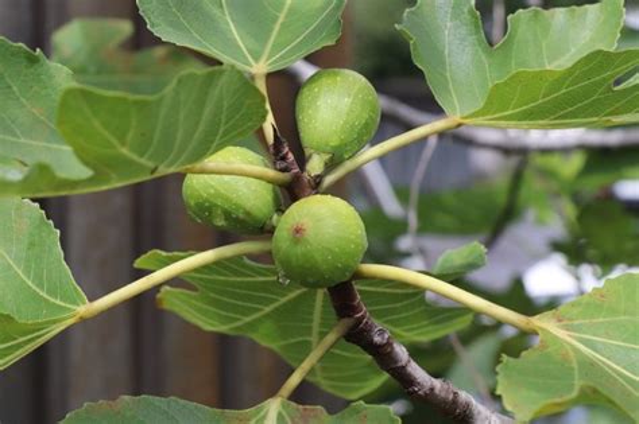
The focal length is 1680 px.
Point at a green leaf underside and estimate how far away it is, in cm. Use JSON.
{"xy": [301, 316], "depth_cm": 84.9}
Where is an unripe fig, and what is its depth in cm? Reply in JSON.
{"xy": [336, 116], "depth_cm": 72.3}
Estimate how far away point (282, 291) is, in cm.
82.8
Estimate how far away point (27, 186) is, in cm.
62.9
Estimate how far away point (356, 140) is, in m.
0.731
